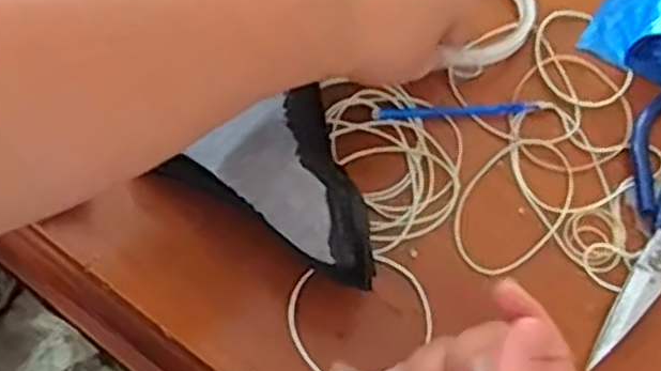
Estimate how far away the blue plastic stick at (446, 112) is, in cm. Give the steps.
Endpoints: (372, 113), (537, 110)
True span ≈ 9.8 cm
Span in the image = sqrt((537 - 372)^2 + (113 - 110)^2) = 165 px
Focal length ≈ 790 px
Distance = focal length * true span / span in the image = 790 * 9.8 / 165 = 46.9 cm
